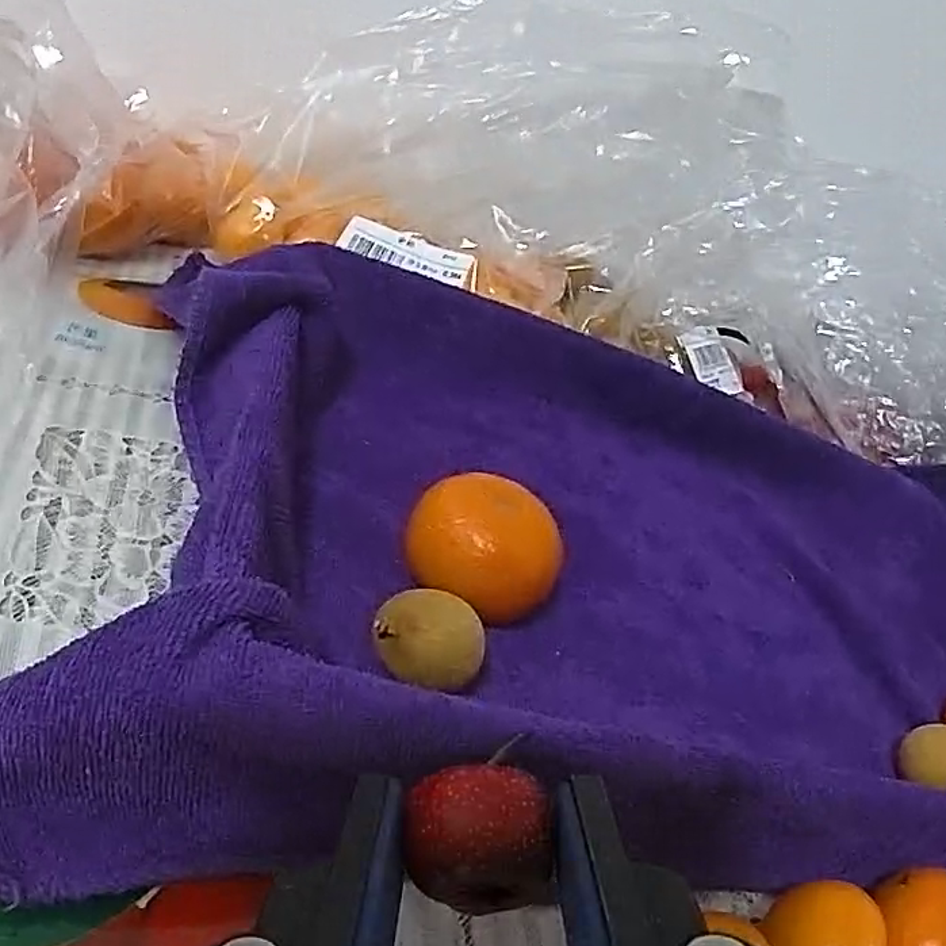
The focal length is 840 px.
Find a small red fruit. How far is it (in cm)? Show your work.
Pixel: (478, 823)
Edges: (472, 765), (481, 912)
Size in pixels = √((481 - 472)² + (912 - 765)²) = 147 px
Actual size ≈ 2.1 cm
Distance from the camera = focal length × actual size / size in pixels = 840 × 2.1 / 147 = 12.0 cm
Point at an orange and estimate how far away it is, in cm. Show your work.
Pixel: (486, 543)
Edges: (416, 503), (554, 584)
Size in pixels = √((554 - 416)² + (584 - 503)²) = 160 px
Actual size ≈ 4.1 cm
Distance from the camera = focal length × actual size / size in pixels = 840 × 4.1 / 160 = 21.5 cm
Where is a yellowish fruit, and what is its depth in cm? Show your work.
Pixel: (425, 634)
Edges: (372, 640), (485, 640)
Size in pixels = 485 - 372 = 113 px
Actual size ≈ 2.5 cm
Distance from the camera = focal length × actual size / size in pixels = 840 × 2.5 / 113 = 18.6 cm
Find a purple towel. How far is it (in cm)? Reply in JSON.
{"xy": [763, 604], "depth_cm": 29.0}
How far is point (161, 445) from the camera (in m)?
0.224
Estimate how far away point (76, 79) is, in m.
0.240
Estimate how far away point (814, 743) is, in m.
0.241
